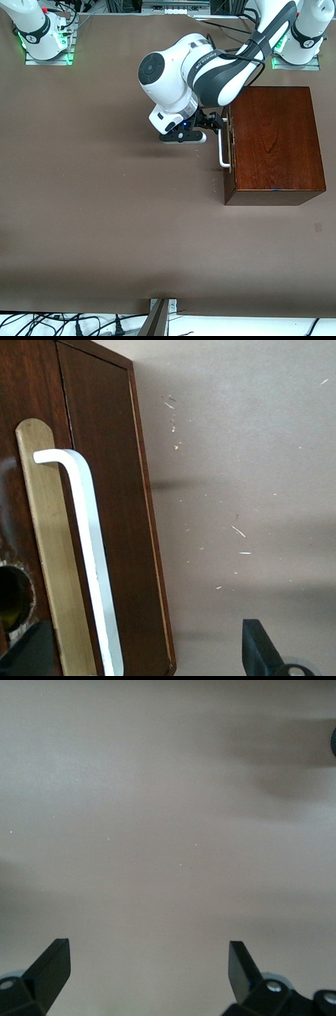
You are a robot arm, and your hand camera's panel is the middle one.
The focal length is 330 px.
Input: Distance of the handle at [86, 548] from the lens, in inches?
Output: It's roughly 7.6 inches from the lens.
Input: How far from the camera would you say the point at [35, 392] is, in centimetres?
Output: The point at [35, 392] sits about 20.6 centimetres away.
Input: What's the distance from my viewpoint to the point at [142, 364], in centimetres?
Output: Roughly 32.7 centimetres from the viewpoint.
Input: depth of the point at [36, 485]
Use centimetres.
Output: Roughly 19.7 centimetres from the viewpoint.
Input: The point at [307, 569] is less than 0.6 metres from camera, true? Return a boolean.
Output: True
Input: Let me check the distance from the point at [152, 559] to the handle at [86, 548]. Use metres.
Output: They're about 0.154 metres apart.
